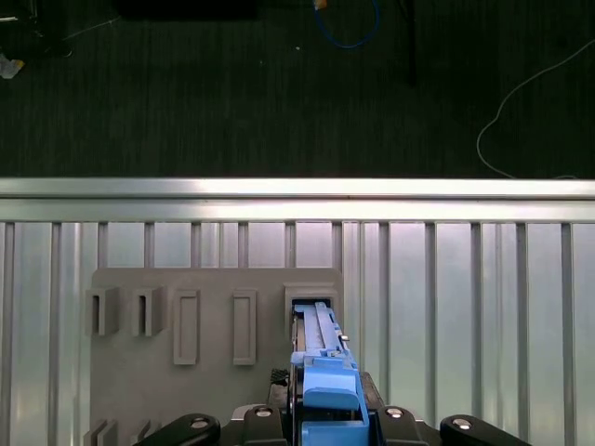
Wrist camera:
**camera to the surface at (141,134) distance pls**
Roughly 113.6cm from the viewpoint.

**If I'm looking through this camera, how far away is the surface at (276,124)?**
About 114.3cm.

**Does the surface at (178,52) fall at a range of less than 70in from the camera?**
yes

